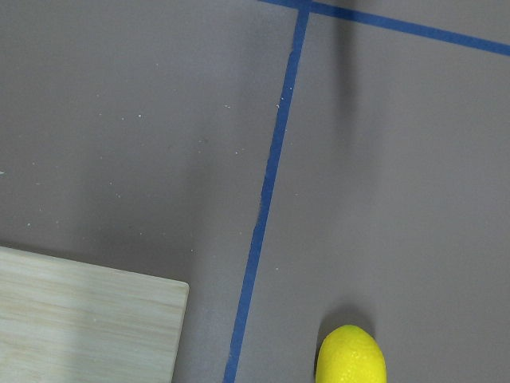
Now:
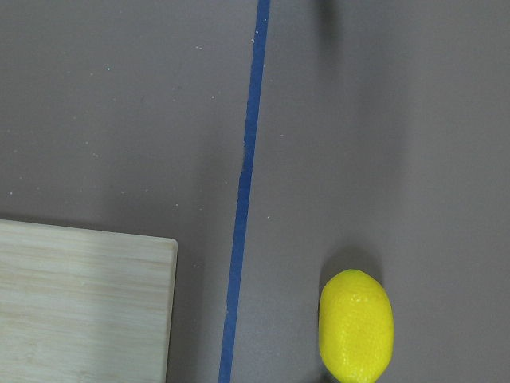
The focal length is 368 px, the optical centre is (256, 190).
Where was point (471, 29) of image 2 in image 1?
[469, 119]
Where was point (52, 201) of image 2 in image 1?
[70, 235]
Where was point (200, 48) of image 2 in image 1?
[228, 107]
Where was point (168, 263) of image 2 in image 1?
[180, 307]
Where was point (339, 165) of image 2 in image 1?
[345, 227]
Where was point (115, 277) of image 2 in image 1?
[127, 316]
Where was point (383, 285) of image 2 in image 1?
[376, 340]
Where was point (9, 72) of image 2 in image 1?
[41, 107]
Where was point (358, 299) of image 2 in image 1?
[358, 356]
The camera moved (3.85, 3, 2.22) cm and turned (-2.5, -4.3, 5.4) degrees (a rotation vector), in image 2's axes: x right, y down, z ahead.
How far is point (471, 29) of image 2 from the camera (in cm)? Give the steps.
Match in image 1: (469, 119)
Lens distortion: small
Corrected for the turn = (469, 119) rotated by (2.5, 4.3, -5.4) degrees = (501, 76)
Shift in y = 76 - 29 = 47 px
Pixels from centre = 76 - 190 = -114 px
Depth = (focal length · move down - pixels from centre · move ahead) / shift = (368 · 3 - (-114) · 2.22) / 47 = (1104 - (-253.08)) / 47 = 1357.08 / 47 = 28.9 cm
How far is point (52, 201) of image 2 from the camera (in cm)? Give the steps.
Match in image 1: (70, 235)
Lens distortion: small
Corrected for the turn = (70, 235) rotated by (2.5, 4.3, -5.4) degrees = (108, 233)
Shift in x = 108 - 52 = 56 px
Pixels from centre = 108 - 256 = -148 px
Depth = (focal length · move right - pixels from centre · move ahead) / shift = (368 · 3.85 - (-148) · 2.22) / 56 = (1416.8 - (-328.56)) / 56 = 1745.36 / 56 = 31.2 cm
